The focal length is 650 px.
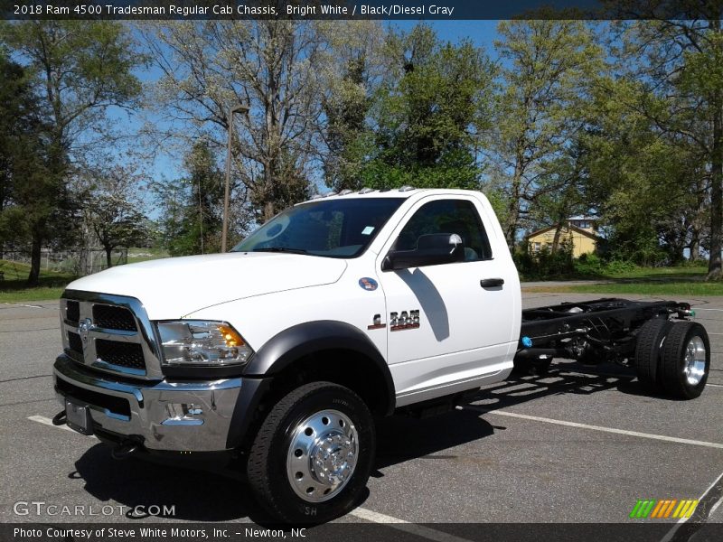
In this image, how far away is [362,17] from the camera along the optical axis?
3447cm

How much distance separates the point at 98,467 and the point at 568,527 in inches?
128

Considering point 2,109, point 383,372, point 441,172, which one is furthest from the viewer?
point 441,172

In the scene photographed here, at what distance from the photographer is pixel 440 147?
38.2 meters

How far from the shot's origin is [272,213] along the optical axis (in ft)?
114

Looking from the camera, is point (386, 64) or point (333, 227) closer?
point (333, 227)

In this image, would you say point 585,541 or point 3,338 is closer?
point 585,541

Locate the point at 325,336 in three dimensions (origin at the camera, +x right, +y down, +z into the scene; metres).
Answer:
(-0.21, 0.38, 3.72)

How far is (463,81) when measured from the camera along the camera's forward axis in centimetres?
3822

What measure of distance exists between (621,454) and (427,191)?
2.57 metres

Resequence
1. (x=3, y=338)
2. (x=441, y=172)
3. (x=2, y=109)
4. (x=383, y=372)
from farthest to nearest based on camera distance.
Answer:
(x=441, y=172) → (x=2, y=109) → (x=3, y=338) → (x=383, y=372)

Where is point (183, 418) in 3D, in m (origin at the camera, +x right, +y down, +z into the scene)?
(-0.92, 0.77, 3.36)

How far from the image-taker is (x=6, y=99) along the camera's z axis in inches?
1233

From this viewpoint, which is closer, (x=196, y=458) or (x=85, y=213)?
(x=196, y=458)

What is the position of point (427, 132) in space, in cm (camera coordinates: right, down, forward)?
(380, -805, 3753)

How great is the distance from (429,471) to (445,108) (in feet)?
116

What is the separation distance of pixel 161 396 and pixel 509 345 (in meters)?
2.87

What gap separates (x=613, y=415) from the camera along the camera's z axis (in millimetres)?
6332

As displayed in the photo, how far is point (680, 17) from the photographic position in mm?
29906

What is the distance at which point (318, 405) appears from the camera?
369 centimetres

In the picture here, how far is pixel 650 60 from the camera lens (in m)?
31.2

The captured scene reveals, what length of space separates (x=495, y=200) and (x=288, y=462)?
113 feet

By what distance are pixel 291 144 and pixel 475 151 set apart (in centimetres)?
1181
